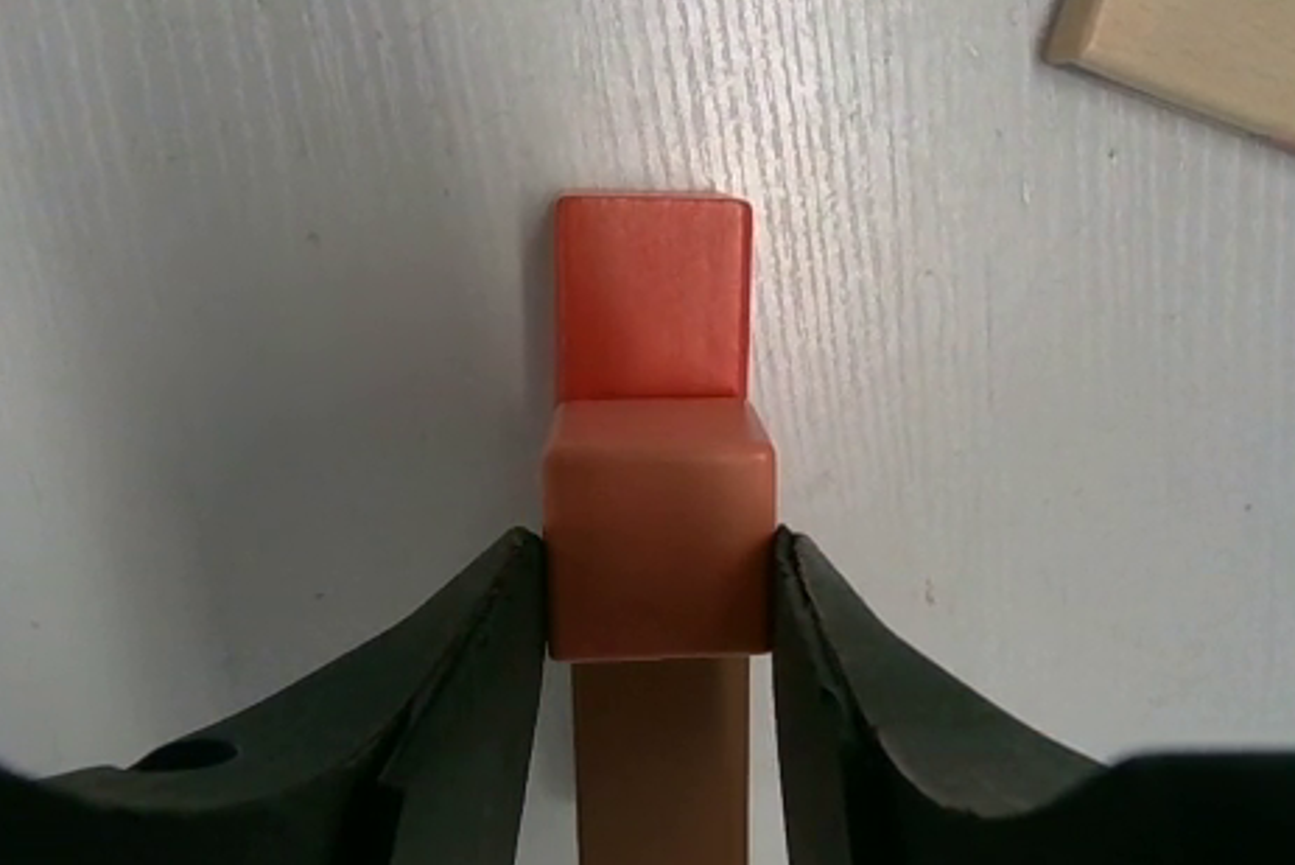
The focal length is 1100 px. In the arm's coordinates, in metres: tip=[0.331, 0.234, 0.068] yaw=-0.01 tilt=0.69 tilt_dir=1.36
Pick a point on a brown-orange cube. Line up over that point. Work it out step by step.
Brown-orange cube: pixel (658, 485)
Going straight down, the gripper lands at: (659, 555)
Gap right in the image ≈ -0.001 m
Gap up in the image ≈ 0.011 m
Image right, in the arm's axes = (cos(yaw), sin(yaw)) = (cos(-0.01), sin(-0.01)) = (1.000, -0.010)
Image up, in the arm's axes = (-sin(yaw), cos(yaw)) = (0.010, 1.000)
Move = gap right · image right + gap up · image up = -0.001 · (1.000, -0.010) + 0.011 · (0.010, 1.000) = (-0.001, 0.011) m
Goal = tip + move = (0.331, 0.234) + (-0.001, 0.011) = (0.330, 0.245) m
Length of the move = √((-0.001)² + 0.011²) = 0.011 m
Lined up to begin with (within 0.02 m)? 0.011 < 0.02, so yes
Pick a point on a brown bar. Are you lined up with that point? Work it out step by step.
Brown bar: pixel (658, 723)
Going straight down, the gripper lands at: (659, 555)
Gap right in the image ≈ 0.002 m
Gap up in the image ≈ -0.038 m
Image right, in the arm's axes = (cos(yaw), sin(yaw)) = (cos(-0.01), sin(-0.01)) = (1.000, -0.010)
Image up, in the arm's axes = (-sin(yaw), cos(yaw)) = (0.010, 1.000)
Move = gap right · image right + gap up · image up = 0.002 · (1.000, -0.010) + (-0.038) · (0.010, 1.000) = (0.002, -0.038) m
Goal = tip + move = (0.331, 0.234) + (0.002, -0.038) = (0.333, 0.196) m
Length of the move = √(0.002² + (-0.038)²) = 0.038 m
Lined up (within 0.02 m)? 0.038 ≥ 0.02, so no
